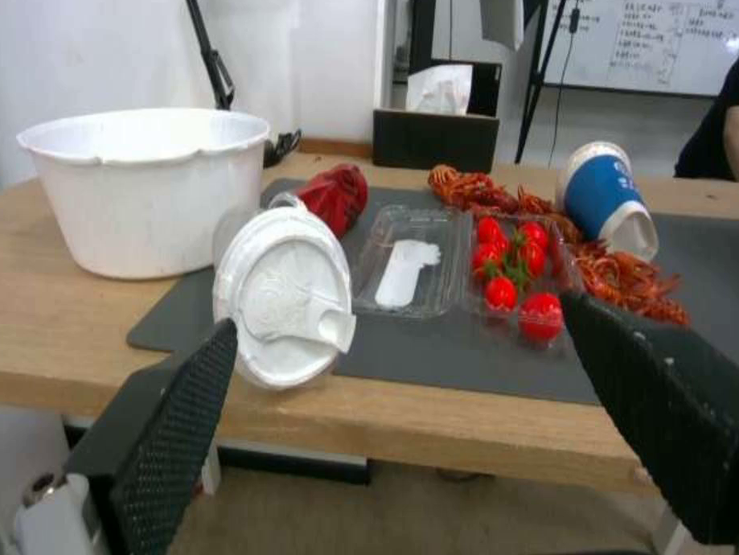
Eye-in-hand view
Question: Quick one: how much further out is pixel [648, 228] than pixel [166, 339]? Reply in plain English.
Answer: Approximately 10.9 centimetres.

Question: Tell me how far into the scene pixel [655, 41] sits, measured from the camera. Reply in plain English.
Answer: Somewhere near 233.3 centimetres.

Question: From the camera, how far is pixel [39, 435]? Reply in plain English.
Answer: Roughly 102.7 centimetres from the viewpoint.

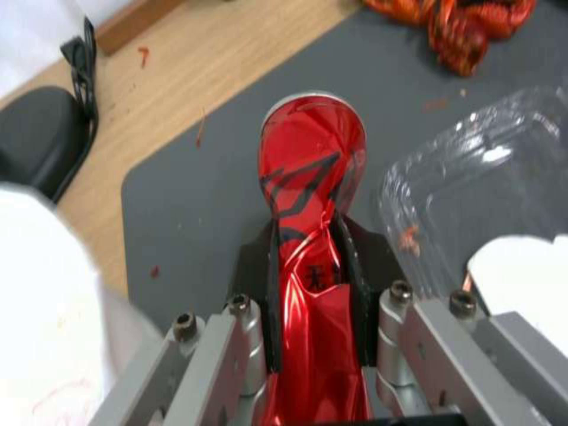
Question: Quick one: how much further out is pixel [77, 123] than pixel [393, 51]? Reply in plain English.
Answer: Approximately 7.2 centimetres.

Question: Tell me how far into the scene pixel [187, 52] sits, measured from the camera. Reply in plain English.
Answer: Somewhere near 34.1 centimetres.

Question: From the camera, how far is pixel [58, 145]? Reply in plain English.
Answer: Roughly 30.1 centimetres from the viewpoint.

